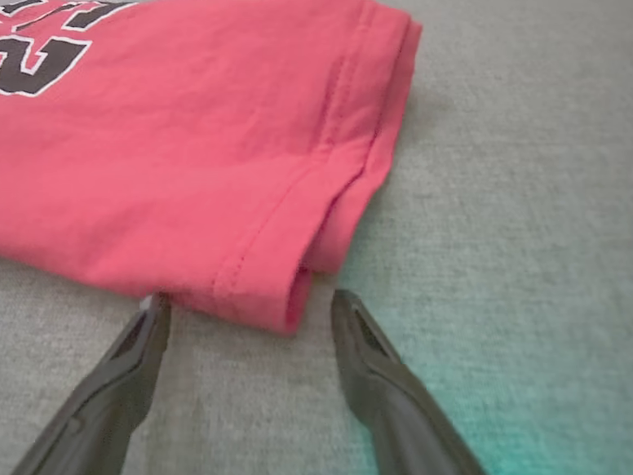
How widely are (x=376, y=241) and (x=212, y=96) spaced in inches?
3.25

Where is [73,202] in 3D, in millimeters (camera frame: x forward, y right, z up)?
(116, -75, 11)

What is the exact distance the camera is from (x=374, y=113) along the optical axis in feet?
0.47

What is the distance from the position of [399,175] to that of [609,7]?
0.562 ft

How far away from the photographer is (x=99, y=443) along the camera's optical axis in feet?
0.20

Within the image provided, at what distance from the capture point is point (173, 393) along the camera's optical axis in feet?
0.30

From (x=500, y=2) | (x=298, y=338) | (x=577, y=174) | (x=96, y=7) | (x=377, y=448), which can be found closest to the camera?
(x=377, y=448)

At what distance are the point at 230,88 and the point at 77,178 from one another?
0.211 feet

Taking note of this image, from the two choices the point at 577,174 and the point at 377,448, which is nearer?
the point at 377,448

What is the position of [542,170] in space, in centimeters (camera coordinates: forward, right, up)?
(14.0, 6.9, 2.0)

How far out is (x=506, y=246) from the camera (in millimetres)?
120

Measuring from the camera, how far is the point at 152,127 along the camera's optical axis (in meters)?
0.15

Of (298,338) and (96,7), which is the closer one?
(298,338)

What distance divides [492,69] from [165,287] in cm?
15.9

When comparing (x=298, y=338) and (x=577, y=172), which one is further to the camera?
(x=577, y=172)

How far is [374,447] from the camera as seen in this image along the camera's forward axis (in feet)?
0.26

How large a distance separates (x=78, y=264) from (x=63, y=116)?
7.8 cm

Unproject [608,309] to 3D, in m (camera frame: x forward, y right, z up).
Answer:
(0.107, 0.070, -0.018)

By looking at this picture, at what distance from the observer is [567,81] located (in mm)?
175

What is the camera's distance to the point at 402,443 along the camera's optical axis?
0.07 metres

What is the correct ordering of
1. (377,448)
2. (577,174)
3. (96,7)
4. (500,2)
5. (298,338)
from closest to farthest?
(377,448), (298,338), (577,174), (96,7), (500,2)

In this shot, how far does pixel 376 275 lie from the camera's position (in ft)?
0.37

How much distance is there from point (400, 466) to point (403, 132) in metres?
0.12
